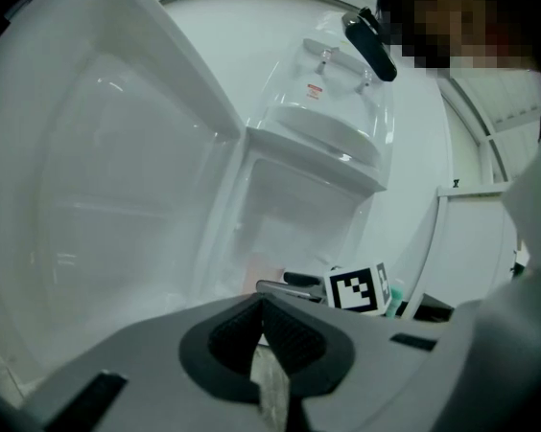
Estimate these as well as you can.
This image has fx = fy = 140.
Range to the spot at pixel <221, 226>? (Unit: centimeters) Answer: 25.6 cm, roughly.
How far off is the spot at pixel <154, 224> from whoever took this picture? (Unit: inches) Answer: Approximately 6.2 in.
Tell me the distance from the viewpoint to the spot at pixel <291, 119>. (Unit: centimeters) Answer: The spot at pixel <291, 119> sits about 21.9 cm away.
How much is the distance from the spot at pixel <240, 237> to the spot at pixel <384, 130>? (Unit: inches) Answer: Looks like 18.5 in.
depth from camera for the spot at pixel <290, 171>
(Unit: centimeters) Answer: Looks like 28.7 cm.
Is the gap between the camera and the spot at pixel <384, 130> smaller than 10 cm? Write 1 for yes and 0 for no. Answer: 0
